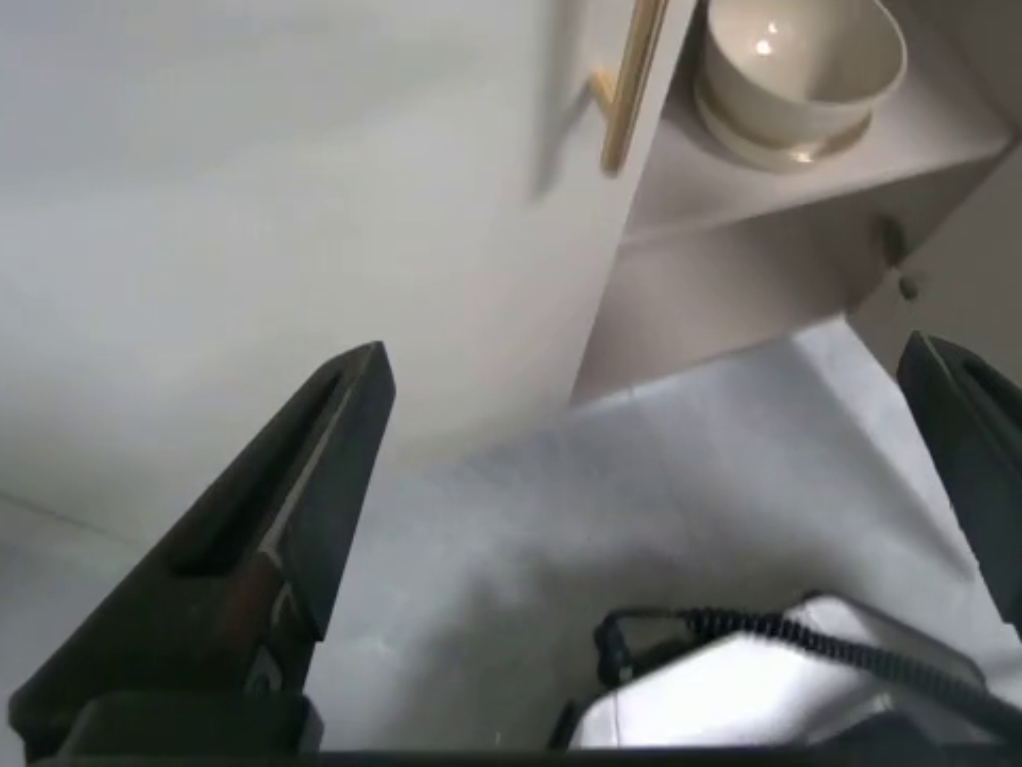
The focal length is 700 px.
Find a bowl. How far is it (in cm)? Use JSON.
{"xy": [805, 56], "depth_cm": 55.1}
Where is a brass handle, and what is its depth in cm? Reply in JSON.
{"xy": [616, 92], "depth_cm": 28.3}
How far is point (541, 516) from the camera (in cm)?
79.5
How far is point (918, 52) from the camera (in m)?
0.62
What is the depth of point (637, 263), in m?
0.81
